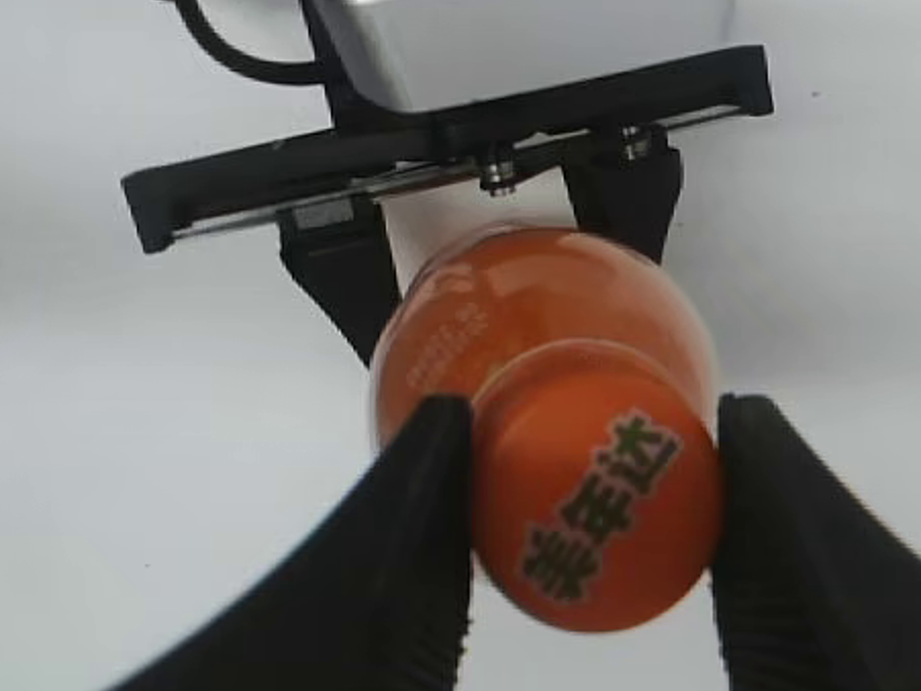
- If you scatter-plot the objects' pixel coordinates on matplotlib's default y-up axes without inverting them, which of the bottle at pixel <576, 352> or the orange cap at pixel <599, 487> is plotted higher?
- The orange cap
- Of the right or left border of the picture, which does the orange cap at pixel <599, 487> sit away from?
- Left
